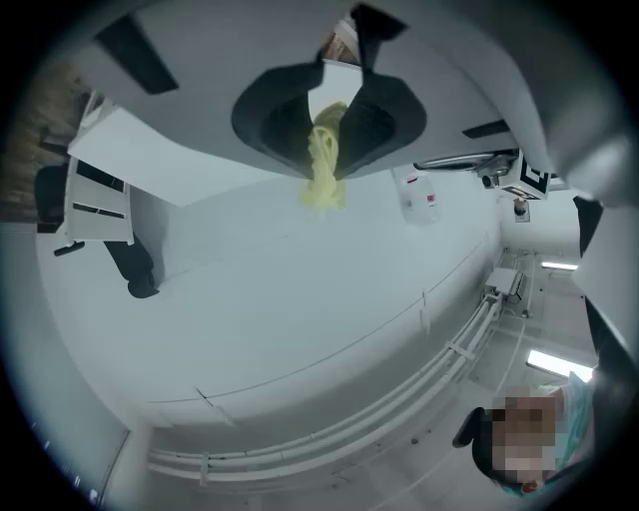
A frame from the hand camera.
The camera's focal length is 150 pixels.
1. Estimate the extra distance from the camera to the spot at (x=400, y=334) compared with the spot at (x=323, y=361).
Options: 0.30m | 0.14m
0.30m
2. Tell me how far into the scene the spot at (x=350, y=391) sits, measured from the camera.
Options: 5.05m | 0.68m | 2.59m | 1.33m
1.33m
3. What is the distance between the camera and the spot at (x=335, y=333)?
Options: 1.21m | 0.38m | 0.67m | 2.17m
1.21m
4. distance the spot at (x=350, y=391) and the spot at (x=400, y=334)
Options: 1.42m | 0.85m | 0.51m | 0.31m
0.85m
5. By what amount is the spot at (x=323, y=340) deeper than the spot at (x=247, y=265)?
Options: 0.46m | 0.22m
0.22m
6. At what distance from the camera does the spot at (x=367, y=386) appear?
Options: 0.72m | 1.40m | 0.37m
1.40m
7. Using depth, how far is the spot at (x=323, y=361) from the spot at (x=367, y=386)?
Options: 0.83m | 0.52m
0.83m
